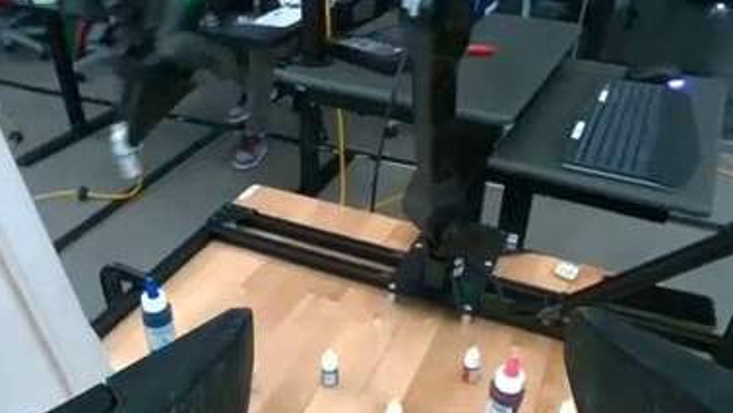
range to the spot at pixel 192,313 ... 832 mm
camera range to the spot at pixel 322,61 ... 1262 mm
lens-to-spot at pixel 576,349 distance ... 96 mm
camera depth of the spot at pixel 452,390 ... 735 mm
